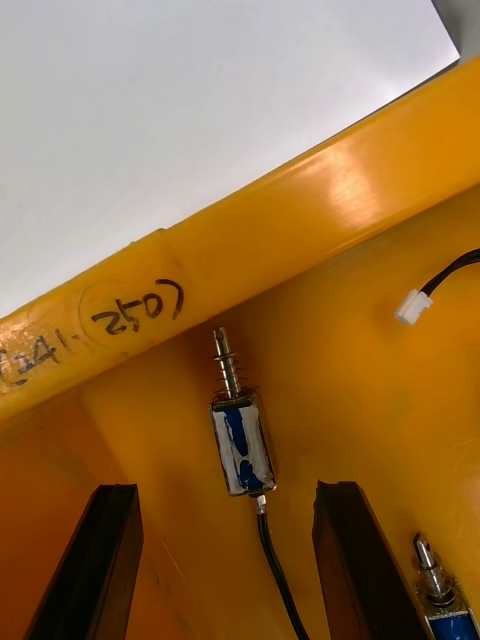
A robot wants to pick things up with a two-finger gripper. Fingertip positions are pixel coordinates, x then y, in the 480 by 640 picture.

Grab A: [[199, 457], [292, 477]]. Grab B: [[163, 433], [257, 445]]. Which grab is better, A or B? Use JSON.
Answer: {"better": "A", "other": "finger_hits_object"}

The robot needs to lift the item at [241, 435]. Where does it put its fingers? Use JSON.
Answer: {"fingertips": [[186, 424], [297, 403]]}

